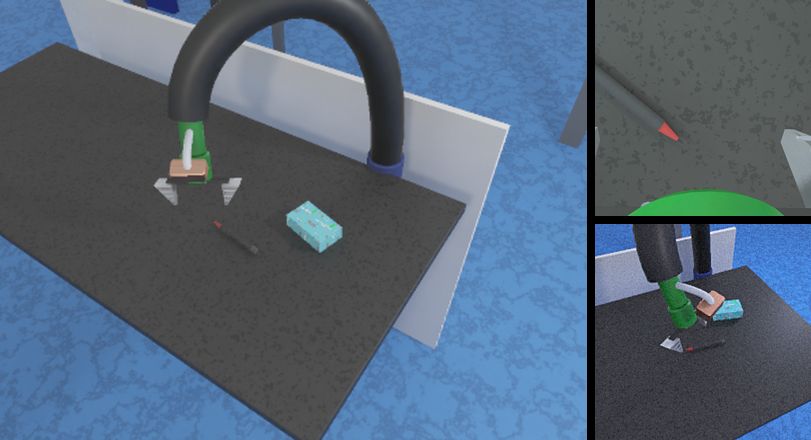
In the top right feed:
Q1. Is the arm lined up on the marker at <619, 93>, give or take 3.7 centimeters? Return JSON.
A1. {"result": false}

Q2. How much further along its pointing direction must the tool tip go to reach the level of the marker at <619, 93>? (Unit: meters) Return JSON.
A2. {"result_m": 0.092}

